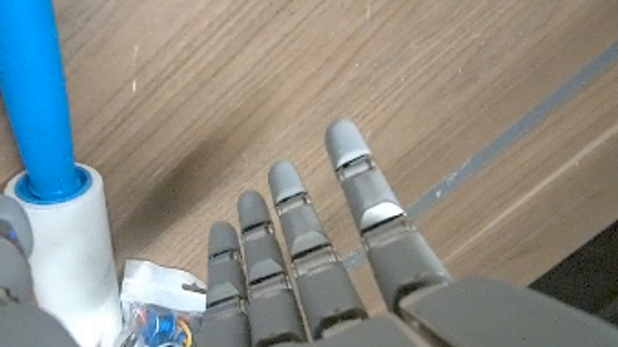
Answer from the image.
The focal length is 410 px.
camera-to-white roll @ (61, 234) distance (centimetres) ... 18
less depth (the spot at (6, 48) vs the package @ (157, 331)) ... spot at (6, 48)
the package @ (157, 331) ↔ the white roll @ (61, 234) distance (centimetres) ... 11
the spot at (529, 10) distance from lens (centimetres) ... 36
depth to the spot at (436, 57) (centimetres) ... 33
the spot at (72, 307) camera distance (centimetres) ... 20
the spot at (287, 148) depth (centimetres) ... 30
